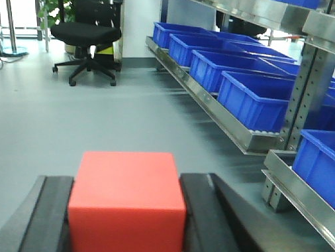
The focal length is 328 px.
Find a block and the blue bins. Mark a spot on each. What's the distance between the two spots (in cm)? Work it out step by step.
Block: pixel (127, 218), depth: about 8.9 cm
Blue bins: pixel (252, 95), depth: about 144.1 cm
Offset across the image: about 56.7 cm
Depth offset = 144.1 - 8.9 = 135.2 cm
Straight-line distance = sqrt(offset across the image^2 + depth offset^2) = sqrt(56.7^2 + 135.2^2) = 146.6 cm
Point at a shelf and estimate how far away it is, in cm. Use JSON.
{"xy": [228, 128], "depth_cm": 157.5}
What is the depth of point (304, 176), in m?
1.172
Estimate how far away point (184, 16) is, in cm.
320.9
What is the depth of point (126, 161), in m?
0.108
